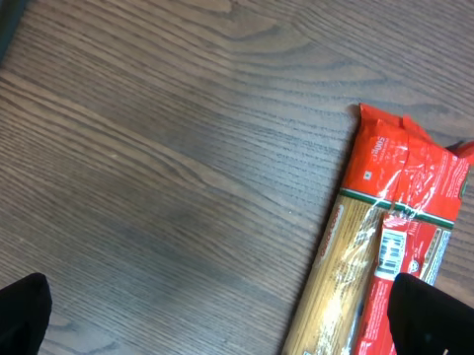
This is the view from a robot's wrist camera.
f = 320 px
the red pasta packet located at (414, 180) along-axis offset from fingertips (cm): 12.2
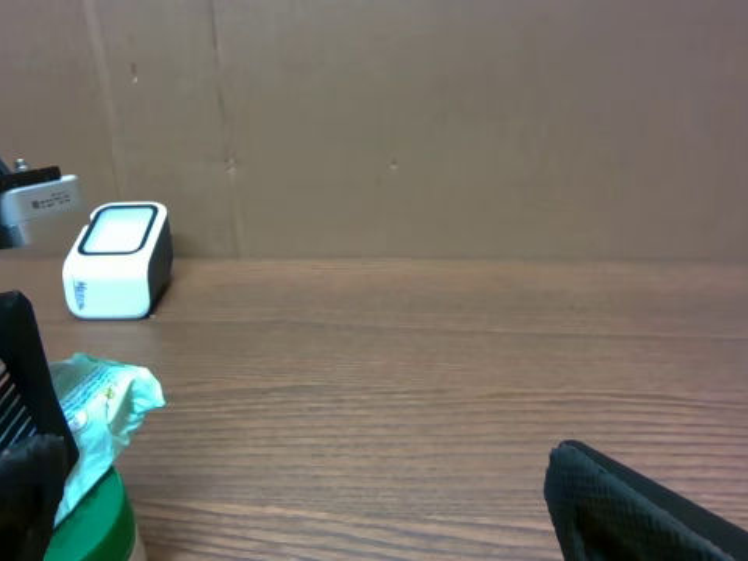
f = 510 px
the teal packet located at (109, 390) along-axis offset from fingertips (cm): 11.1
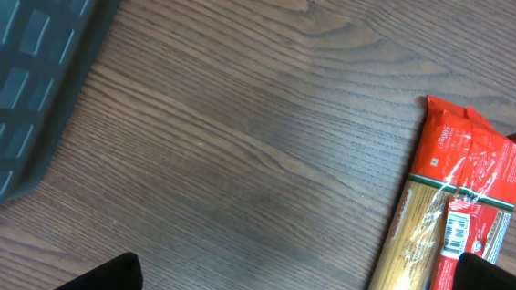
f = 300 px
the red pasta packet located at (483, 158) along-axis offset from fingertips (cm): 12.5
